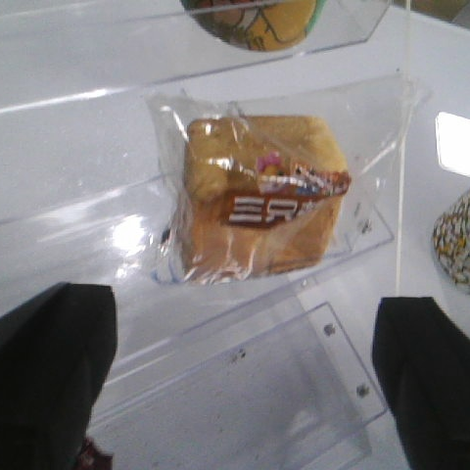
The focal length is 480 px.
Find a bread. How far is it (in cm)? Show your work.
Position in the image: (224, 249)
Edges: (184, 199), (340, 199)
Span in pixels = 340 − 184 = 156 px
Real span ≈ 7.1 cm
Depth = focal length × real span / span in pixels = 480 × 7.1 / 156 = 21.8 cm
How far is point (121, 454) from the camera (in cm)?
29.0
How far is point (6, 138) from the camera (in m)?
0.374
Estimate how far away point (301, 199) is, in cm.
20.5
